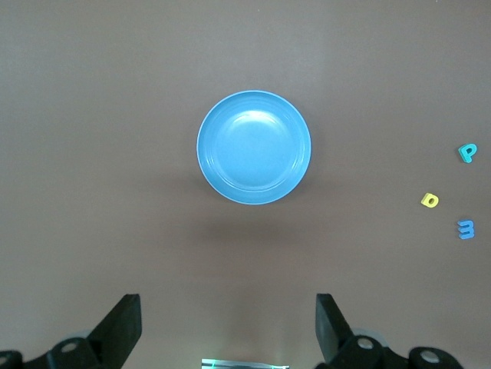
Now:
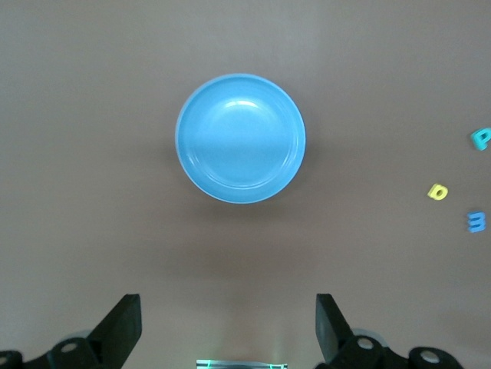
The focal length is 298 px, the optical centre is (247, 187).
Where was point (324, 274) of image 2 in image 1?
[326, 276]
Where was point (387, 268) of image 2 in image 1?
[384, 272]
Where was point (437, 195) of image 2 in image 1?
[429, 203]
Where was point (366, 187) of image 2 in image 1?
[364, 194]
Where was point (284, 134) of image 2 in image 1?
[292, 144]
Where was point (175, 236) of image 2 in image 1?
[189, 235]
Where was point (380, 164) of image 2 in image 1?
[377, 173]
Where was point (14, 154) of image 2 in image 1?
[51, 155]
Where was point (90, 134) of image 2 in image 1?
[120, 139]
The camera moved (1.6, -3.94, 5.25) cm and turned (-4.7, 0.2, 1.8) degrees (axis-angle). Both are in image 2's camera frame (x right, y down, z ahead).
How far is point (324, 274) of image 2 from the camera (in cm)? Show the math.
Same point in image 1: (326, 276)
Lens distortion: small
Without the rotation = (326, 276) rotated by (4.7, -0.2, -1.8) degrees = (326, 247)
Shift in y = 247 - 274 = -27 px
Pixels from centre = 247 - 187 = 60 px
Depth = (focal length · move down - pixels from centre · move ahead) / shift = (298 · (-3.94) - 60 · 5.25) / (-27) = (-1174.12 - 315) / (-27) = -1489.12 / (-27) = 55.2 cm
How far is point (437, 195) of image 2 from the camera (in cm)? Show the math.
Same point in image 1: (429, 203)
Lens distortion: small
Without the rotation = (429, 203) rotated by (4.7, -0.2, -1.8) degrees = (428, 173)
Shift in y = 173 - 195 = -22 px
Pixels from centre = 173 - 187 = -14 px
Depth = (focal length · move down - pixels from centre · move ahead) / shift = (298 · (-3.94) - (-14) · 5.25) / (-22) = (-1174.12 - (-73.5)) / (-22) = -1100.62 / (-22) = 50.0 cm
